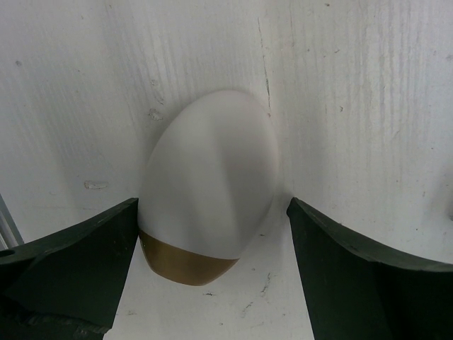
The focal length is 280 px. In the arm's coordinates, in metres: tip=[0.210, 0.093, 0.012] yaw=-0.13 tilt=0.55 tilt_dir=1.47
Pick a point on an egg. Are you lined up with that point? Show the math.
Egg: at (209, 183)
Spot straight below the gripper: (214, 205)
Error right in the image ~ -0.001 m
Error up in the image ~ 0.018 m
Image right, in the arm's axes = (cos(yaw), sin(yaw)) = (cos(-0.13), sin(-0.13)) = (0.992, -0.130)
Image up, in the arm's axes = (-sin(yaw), cos(yaw)) = (0.130, 0.992)
Move = error right * image right + error up * image up = -0.001 * (0.992, -0.130) + 0.018 * (0.130, 0.992) = (0.001, 0.018) m
New position = tip + move = (0.210, 0.093) + (0.001, 0.018) = (0.211, 0.111) m
Distance to move = sqrt(0.001**2 + 0.018**2) = 0.018 m
Lined up (within 0.02 m)? 0.018 < 0.02, so yes
